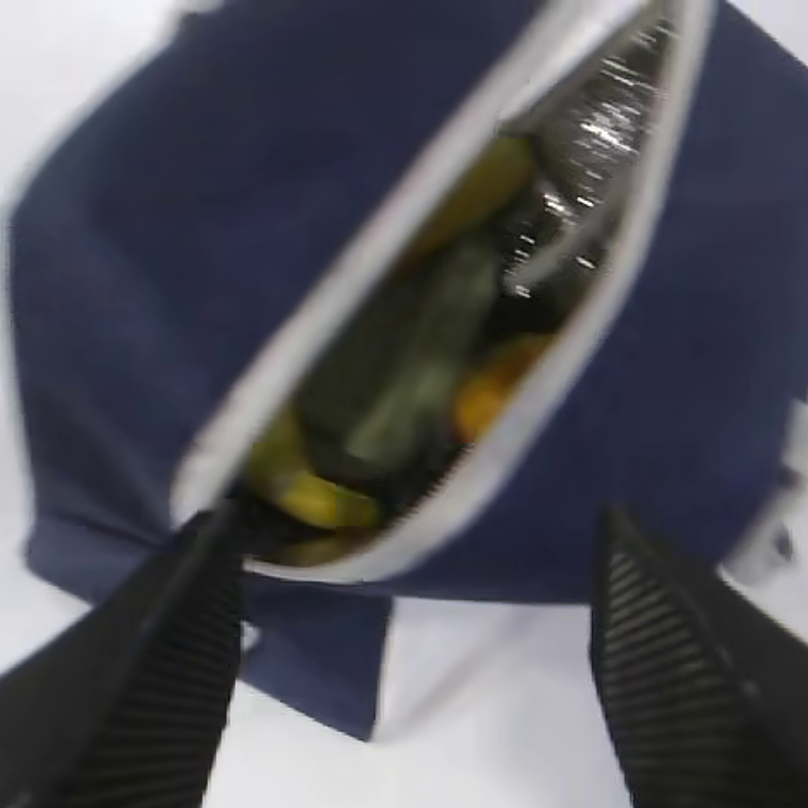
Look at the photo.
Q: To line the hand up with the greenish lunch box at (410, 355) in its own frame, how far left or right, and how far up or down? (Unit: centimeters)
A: Right 0.2 centimeters and down 4.7 centimeters.
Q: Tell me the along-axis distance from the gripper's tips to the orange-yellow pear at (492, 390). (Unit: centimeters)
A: 19.4 centimeters.
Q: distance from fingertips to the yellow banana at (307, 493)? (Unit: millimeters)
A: 123 millimeters.
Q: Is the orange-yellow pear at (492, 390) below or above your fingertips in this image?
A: Above.
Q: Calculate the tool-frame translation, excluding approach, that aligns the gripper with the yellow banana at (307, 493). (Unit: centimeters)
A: Left 2.9 centimeters and down 5.4 centimeters.
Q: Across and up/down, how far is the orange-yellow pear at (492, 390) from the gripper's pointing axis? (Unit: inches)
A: Right 1.3 inches and down 2.5 inches.
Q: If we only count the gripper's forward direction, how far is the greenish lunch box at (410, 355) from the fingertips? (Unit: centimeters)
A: 19.1 centimeters.
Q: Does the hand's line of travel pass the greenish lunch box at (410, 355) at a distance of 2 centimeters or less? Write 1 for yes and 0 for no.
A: 0
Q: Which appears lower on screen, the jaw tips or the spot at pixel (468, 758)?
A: The spot at pixel (468, 758).
